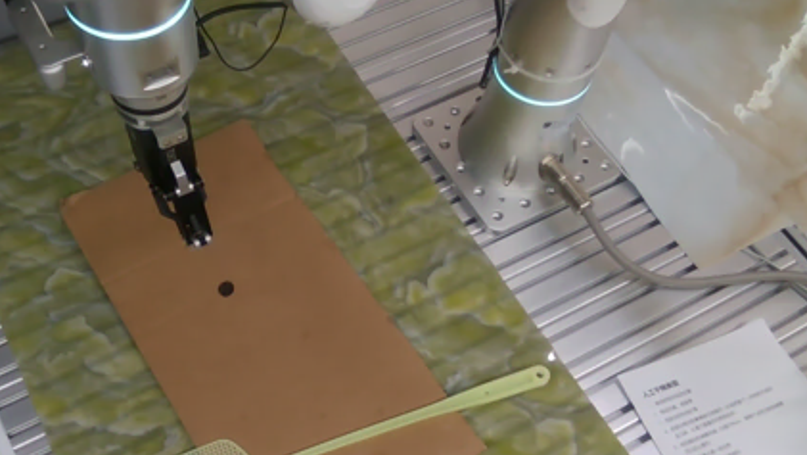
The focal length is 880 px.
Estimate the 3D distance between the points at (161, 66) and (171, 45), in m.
0.020
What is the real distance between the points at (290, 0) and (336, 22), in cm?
3.8
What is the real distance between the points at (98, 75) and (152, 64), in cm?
5.3
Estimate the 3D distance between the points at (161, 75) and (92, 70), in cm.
5.9
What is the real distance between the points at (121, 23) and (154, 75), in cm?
6.3
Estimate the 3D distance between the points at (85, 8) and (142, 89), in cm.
8.9
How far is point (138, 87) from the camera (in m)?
0.734
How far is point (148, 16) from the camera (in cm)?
67.1
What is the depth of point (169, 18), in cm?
68.7
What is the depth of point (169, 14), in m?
0.684
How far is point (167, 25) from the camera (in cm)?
69.3
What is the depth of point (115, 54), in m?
0.704
